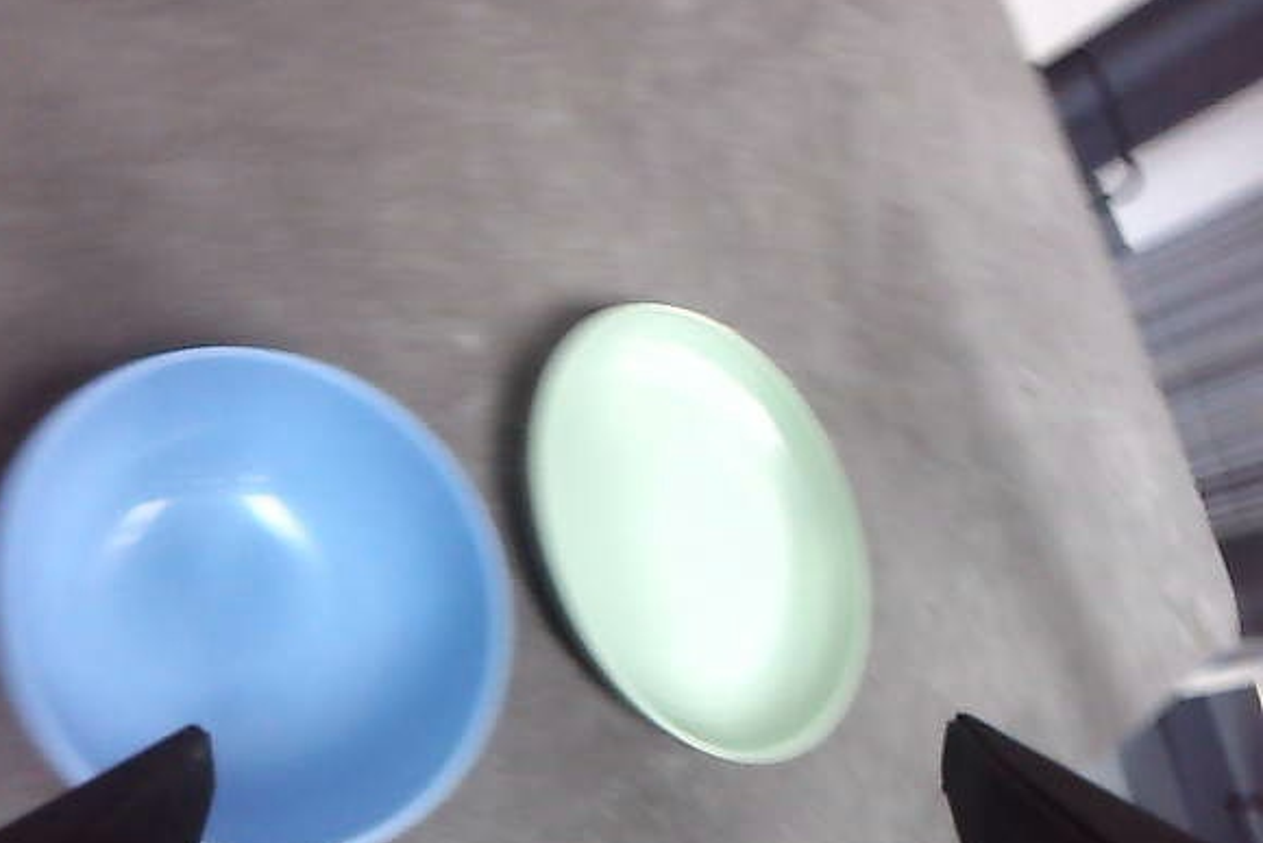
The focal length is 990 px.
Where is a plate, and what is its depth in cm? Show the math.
Location: (697, 530)
Opposite edges: (635, 303), (758, 764)
Size in the image = sqrt((758 - 635)^2 + (764 - 303)^2) = 477 px
Actual size: about 20.2 cm
Depth = focal length * actual size / size in the image = 990 * 20.2 / 477 = 41.9 cm
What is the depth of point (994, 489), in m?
0.65
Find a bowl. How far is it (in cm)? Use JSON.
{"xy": [251, 600], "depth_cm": 30.0}
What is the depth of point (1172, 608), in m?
0.80
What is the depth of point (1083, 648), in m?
0.67
